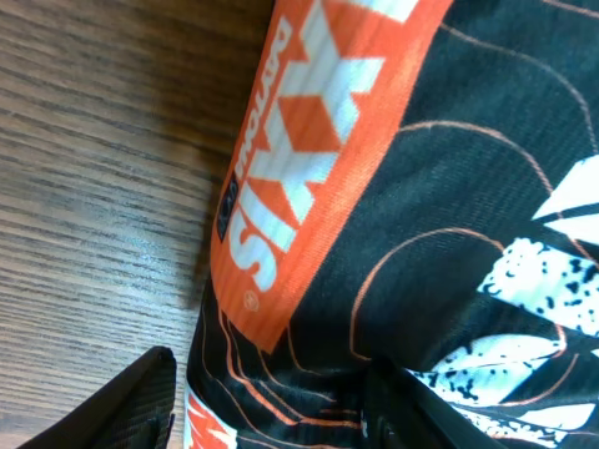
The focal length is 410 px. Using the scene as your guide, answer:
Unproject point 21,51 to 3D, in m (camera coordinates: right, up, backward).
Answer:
(-0.051, 0.032, -0.071)

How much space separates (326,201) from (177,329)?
0.066 metres

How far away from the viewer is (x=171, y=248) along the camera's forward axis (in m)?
0.095

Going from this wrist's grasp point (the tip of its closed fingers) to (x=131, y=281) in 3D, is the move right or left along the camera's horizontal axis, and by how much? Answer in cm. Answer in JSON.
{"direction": "left", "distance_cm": 3.5}

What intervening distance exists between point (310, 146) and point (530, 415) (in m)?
0.087

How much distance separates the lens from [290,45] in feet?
0.198

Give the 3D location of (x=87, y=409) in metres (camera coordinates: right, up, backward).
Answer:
(-0.033, -0.029, -0.061)

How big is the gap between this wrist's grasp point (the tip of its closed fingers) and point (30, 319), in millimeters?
66

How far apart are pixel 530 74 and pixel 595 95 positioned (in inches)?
0.46

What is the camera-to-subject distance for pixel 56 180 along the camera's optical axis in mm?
84

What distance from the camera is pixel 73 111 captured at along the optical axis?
0.077m

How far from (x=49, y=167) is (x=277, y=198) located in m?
0.052

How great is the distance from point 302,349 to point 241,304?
0.050ft

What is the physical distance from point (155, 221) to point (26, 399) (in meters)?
0.082

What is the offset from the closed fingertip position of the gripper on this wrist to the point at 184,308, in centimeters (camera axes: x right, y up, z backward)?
(-2.3, 1.2, -1.1)

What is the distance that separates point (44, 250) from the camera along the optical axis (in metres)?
0.093

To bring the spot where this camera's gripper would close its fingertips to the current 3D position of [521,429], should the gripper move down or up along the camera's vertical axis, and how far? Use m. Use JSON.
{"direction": "down", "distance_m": 0.018}

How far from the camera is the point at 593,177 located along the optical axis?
7.2 centimetres

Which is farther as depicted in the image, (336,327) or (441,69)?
(336,327)

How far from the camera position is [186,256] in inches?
3.81

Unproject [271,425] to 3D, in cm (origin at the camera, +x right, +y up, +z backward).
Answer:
(-0.6, -4.6, -9.1)

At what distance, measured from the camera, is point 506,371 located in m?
0.090

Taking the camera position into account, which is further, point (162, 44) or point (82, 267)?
point (82, 267)

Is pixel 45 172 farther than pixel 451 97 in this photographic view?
Yes

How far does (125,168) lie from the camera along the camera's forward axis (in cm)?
8.4
